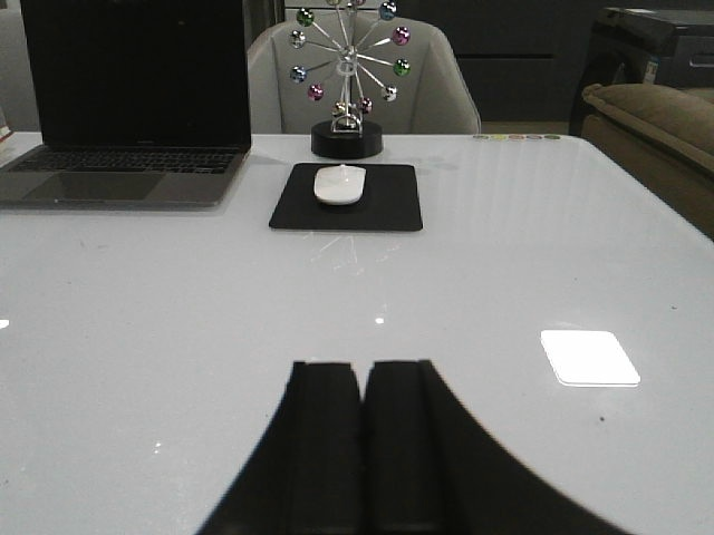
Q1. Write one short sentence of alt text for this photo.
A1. A dark gripper extends over a white table with a laptop, a mouse on a black pad and a decoration with colorful balls.

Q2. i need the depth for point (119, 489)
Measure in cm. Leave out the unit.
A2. 29.7

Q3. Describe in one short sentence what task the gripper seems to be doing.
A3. The gripper seems to be facing a tabletop with nothing visibly grasped, so the exact task isn't clear.

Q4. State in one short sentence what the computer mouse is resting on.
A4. The white mouse is on a black mouse pad.

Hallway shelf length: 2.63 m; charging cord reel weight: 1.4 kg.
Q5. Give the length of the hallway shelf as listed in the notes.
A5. 2.63 m

